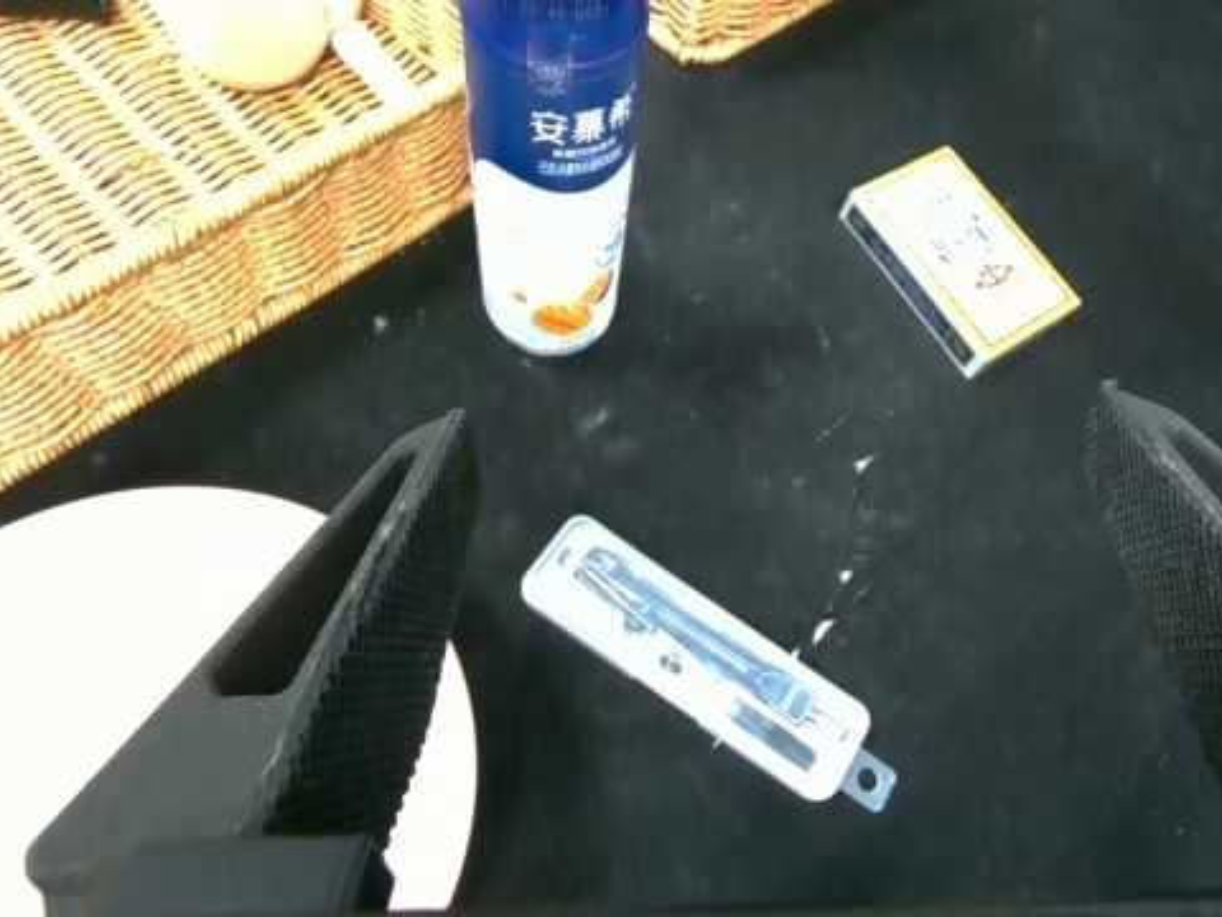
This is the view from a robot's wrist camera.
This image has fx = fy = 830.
Input: If this image loads line by line from the bottom up, which of the bottle located at (x=553, y=49) or the white blister pack appears on screen first?
Output: the white blister pack
Input: If the white blister pack were moved to exactly where the bottle located at (x=553, y=49) is, would it look bigger in the photo?
Output: yes
Input: Does reaching the white blister pack with the camera take a longer move than reaching the bottle located at (x=553, y=49)?
Output: yes
Input: Discarding the one that sits higher in the picture, which of the bottle located at (x=553, y=49) or the white blister pack is kept?
Output: the white blister pack
